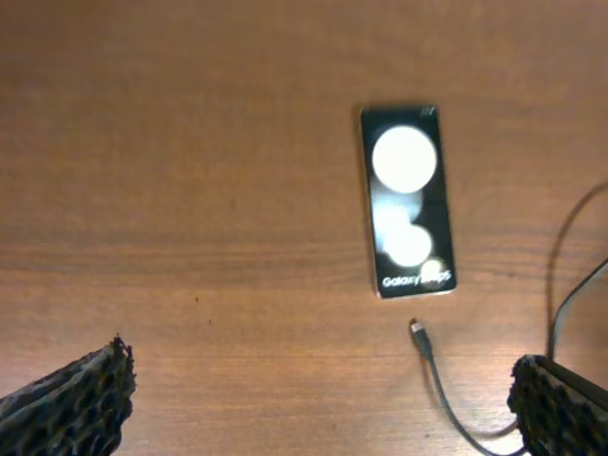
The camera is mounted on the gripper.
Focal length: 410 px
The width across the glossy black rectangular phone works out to 6.8 centimetres.
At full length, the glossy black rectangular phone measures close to 16.4 centimetres.
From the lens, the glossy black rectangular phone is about 35.4 centimetres away.
